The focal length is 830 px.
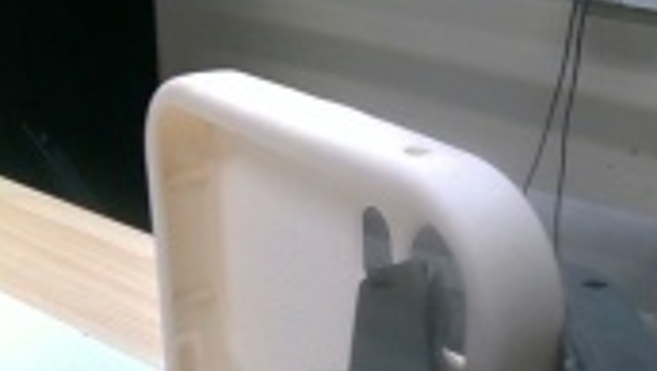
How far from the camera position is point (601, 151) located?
1.354 meters

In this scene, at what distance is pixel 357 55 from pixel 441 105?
18.7 centimetres

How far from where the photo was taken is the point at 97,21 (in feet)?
4.639

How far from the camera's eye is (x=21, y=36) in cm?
154.9

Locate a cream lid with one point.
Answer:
(276, 246)

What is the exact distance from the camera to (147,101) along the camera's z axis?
141.8cm

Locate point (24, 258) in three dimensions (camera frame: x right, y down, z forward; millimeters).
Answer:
(-161, 40, 460)

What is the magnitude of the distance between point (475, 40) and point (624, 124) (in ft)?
0.937

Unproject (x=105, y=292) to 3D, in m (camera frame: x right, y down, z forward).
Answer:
(-0.111, 0.055, 0.425)

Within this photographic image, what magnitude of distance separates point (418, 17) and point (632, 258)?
56.6 cm

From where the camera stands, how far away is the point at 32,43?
1.539 metres

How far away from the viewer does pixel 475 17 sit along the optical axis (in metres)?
1.398

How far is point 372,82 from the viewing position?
5.128 feet

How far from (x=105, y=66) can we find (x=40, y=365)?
46.01 inches

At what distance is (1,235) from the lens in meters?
0.485
